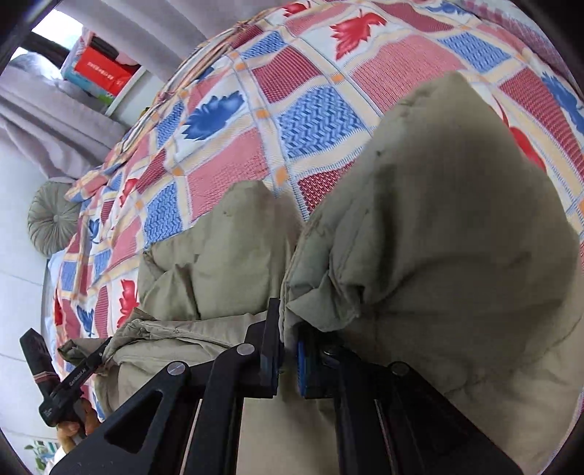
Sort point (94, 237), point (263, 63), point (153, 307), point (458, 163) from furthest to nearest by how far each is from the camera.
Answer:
1. point (94, 237)
2. point (263, 63)
3. point (153, 307)
4. point (458, 163)

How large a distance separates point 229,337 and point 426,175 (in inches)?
6.03

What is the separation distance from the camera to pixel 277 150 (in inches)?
9.69

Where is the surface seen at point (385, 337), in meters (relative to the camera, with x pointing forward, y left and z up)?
(0.098, -0.050, -0.044)

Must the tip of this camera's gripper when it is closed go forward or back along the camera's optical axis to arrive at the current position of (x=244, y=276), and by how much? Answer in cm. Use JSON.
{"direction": "forward", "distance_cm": 3.3}

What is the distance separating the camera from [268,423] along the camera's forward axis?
100mm

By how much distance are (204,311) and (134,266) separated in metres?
0.28

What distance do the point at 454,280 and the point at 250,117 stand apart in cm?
31.5

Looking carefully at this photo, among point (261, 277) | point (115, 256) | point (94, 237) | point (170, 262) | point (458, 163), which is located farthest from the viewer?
point (94, 237)

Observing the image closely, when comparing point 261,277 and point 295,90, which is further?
point 295,90

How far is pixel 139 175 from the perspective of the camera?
1.411 feet

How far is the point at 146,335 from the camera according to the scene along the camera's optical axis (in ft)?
0.56

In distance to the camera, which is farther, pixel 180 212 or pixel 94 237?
pixel 94 237

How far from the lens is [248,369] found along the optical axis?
0.231 feet

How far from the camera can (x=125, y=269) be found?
36.8cm

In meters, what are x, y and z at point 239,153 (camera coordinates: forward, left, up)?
(0.278, 0.062, 0.129)

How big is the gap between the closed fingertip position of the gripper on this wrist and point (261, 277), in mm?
40

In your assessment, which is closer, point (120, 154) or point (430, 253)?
point (430, 253)

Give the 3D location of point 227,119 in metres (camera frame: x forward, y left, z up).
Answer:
(0.310, 0.093, 0.209)

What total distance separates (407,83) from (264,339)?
10.59 inches

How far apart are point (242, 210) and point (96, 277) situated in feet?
1.82

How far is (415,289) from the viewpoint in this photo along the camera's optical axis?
0.09 metres

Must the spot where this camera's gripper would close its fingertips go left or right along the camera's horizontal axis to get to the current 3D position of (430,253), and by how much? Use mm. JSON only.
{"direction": "right", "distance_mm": 58}

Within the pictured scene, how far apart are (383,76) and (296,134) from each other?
0.431 feet

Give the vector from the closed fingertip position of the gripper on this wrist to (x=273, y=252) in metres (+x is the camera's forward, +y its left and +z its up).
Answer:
(0.029, 0.010, 0.035)

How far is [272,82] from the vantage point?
281mm

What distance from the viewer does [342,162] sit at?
203mm
